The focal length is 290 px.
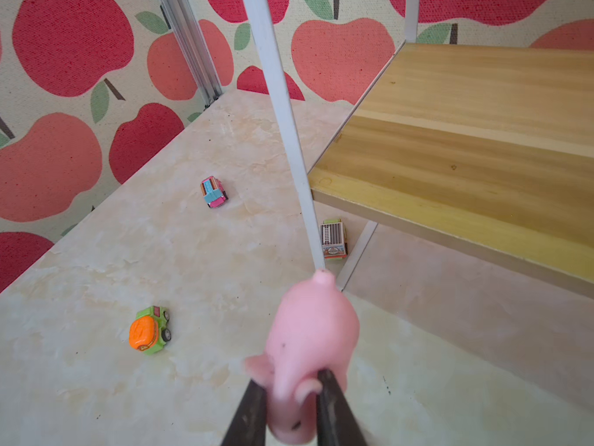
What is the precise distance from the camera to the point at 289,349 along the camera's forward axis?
0.086m

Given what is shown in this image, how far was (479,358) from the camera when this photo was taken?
0.264 meters

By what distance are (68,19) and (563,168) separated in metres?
0.637

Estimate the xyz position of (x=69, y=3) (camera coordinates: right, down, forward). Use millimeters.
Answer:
(-353, -317, 441)

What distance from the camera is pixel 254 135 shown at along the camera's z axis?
1.751 ft

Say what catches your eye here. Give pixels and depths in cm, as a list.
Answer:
- pink pig (310, 332): 8.7 cm
- table (94, 264): 42.2 cm

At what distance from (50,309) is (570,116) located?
56.9cm

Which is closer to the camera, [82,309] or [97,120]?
[82,309]

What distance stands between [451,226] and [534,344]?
188 mm

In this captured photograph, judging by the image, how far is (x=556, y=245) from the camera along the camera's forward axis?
0.143 m

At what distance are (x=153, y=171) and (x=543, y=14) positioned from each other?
1.918ft

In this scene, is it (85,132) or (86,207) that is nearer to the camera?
(85,132)

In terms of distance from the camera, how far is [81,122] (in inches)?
19.72

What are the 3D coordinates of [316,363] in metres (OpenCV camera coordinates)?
(0.006, 0.038, 0.086)

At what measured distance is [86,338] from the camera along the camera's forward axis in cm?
35.2

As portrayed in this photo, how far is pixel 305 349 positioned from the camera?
8.5cm

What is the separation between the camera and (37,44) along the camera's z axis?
1.391 feet

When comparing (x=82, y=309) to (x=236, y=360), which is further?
(x=82, y=309)
